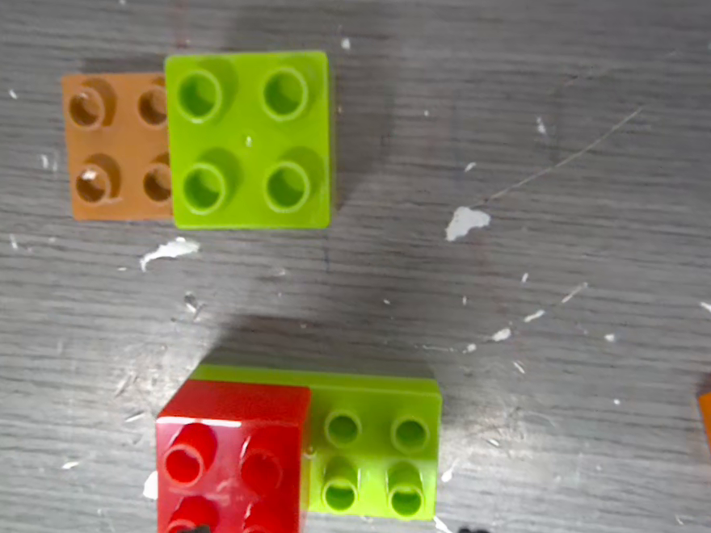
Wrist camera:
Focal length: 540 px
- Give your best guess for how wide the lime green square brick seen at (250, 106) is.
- 3.1 cm
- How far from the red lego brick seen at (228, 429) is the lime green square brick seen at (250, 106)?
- 6.2 cm
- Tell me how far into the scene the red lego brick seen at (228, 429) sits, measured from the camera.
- 11.5 cm
